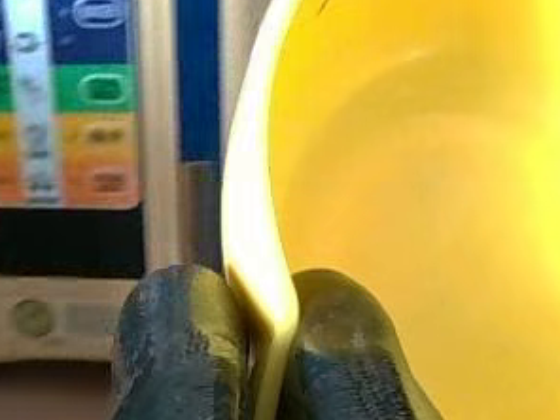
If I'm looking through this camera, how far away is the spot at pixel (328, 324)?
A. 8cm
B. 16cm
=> A
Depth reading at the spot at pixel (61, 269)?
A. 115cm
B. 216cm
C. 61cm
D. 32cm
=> D
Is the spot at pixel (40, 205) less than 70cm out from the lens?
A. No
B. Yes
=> B
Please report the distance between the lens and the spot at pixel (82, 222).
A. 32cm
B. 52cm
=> A
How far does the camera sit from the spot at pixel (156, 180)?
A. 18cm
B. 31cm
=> B
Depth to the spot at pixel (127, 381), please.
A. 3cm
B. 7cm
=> B
